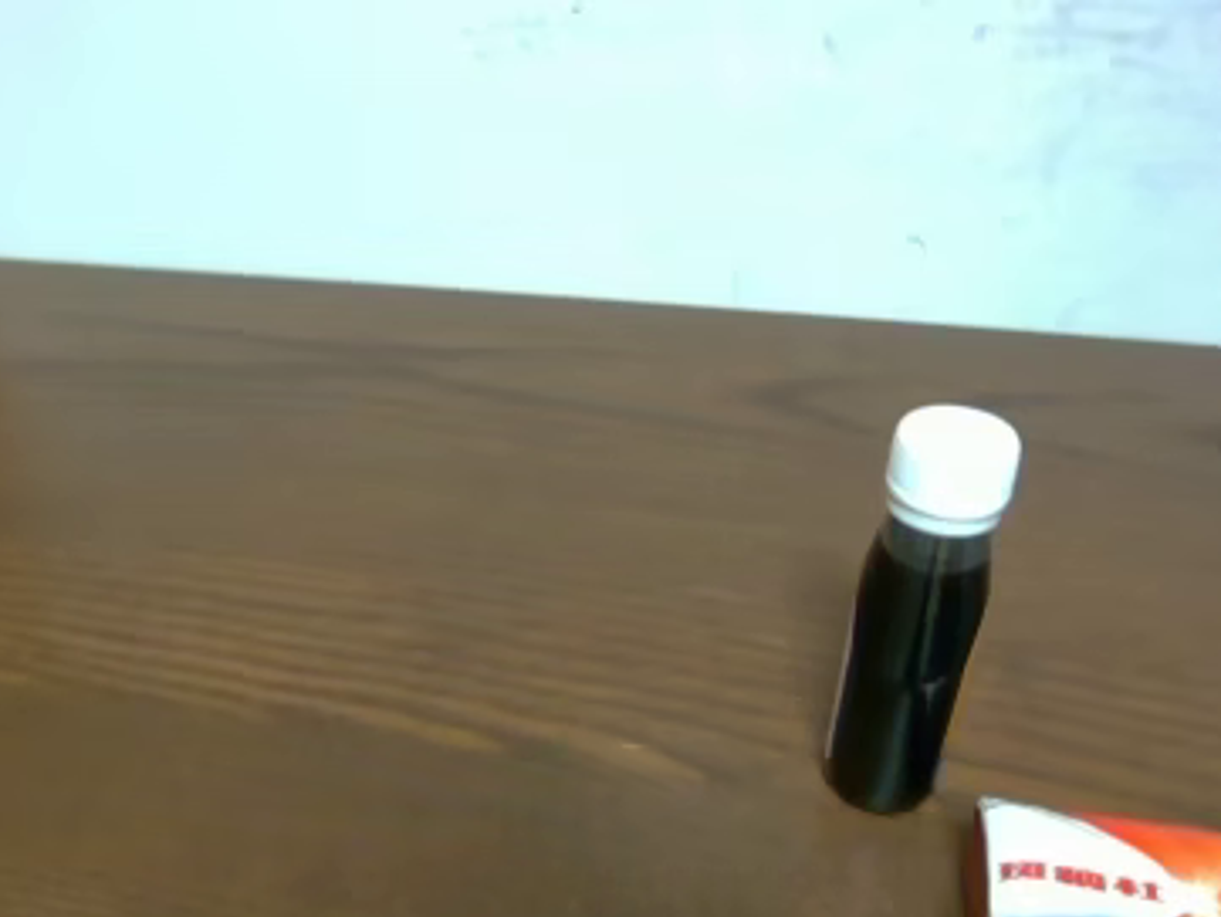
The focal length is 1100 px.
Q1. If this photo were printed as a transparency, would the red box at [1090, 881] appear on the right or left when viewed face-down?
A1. Left.

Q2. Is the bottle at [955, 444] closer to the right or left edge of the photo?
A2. Right.

